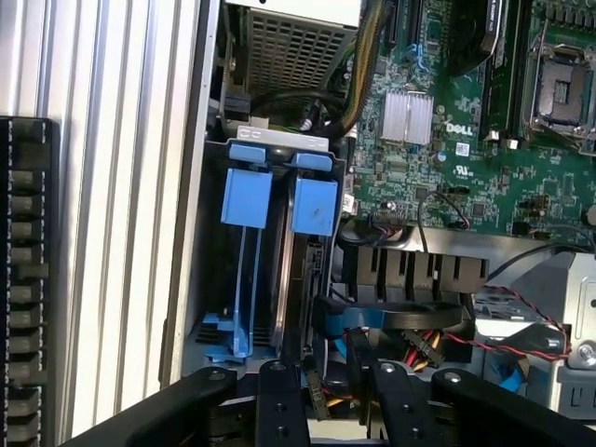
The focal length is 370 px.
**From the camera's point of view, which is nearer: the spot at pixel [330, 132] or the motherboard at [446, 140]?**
The spot at pixel [330, 132].

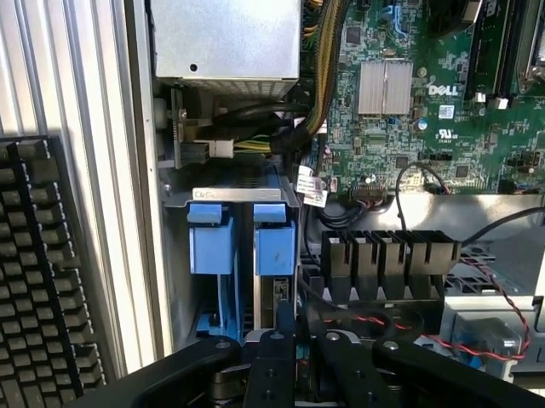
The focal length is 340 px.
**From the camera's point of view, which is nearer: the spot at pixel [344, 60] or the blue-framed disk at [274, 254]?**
The blue-framed disk at [274, 254].

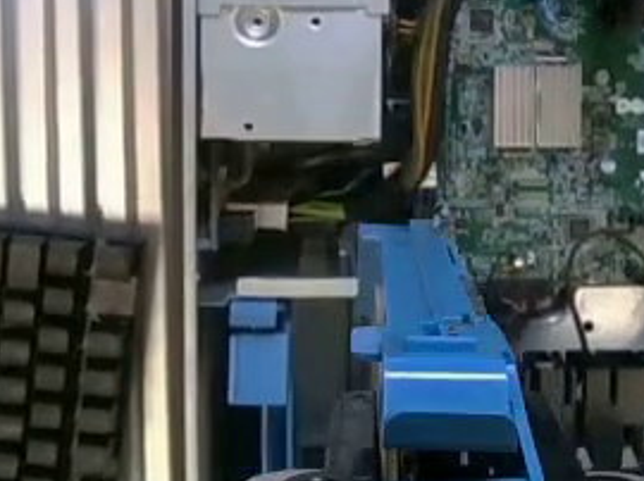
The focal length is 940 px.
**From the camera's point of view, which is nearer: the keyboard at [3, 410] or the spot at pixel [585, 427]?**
The spot at pixel [585, 427].

